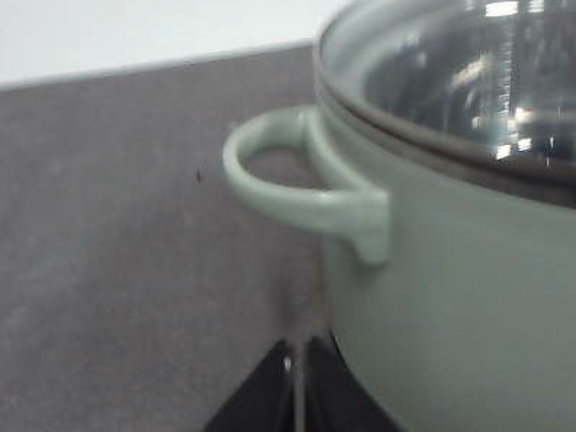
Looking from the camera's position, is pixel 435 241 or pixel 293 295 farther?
pixel 293 295

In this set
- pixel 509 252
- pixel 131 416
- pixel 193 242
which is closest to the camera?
pixel 509 252

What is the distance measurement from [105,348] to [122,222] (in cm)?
12.4

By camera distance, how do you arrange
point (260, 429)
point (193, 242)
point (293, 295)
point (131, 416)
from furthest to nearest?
point (193, 242)
point (293, 295)
point (131, 416)
point (260, 429)

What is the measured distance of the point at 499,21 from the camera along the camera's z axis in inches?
12.55

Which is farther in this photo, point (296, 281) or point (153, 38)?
point (153, 38)

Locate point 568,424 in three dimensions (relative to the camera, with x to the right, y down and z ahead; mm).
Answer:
(73, 54, 173)

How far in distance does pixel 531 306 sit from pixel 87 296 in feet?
0.90

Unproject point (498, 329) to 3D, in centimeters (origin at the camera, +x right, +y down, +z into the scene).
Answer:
(5.5, 3.0, 17.2)

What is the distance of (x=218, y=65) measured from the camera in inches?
27.60

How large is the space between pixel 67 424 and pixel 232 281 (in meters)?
0.11

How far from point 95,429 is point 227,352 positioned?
67 mm

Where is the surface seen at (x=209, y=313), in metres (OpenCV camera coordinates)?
(-0.041, 0.051, 0.347)

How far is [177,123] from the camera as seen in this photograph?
576 mm

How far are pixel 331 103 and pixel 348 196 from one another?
1.67 inches

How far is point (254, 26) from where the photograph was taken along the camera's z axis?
72.7 cm

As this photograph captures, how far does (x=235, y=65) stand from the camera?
2.277 feet

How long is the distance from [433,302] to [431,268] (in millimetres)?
12

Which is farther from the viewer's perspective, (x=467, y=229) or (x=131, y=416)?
(x=131, y=416)

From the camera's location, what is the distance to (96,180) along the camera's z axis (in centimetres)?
49.8

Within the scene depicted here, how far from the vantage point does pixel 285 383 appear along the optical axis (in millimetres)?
108

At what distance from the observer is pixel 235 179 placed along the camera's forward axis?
20.4 cm

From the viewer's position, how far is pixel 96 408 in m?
0.30
